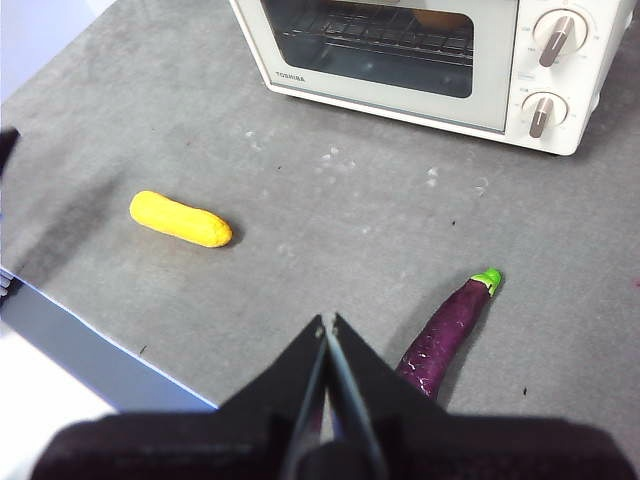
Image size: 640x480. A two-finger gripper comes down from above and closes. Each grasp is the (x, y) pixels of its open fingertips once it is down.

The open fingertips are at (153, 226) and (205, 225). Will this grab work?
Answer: No

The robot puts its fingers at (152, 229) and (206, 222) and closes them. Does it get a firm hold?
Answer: No

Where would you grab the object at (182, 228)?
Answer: [[174, 252], [197, 204]]

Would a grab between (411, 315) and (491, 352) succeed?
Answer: Yes

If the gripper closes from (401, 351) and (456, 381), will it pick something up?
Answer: Yes

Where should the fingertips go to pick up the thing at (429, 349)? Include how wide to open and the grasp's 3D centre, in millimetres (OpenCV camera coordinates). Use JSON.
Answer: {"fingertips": [[425, 310], [484, 340]], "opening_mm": 53, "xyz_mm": [106, 73, 381]}

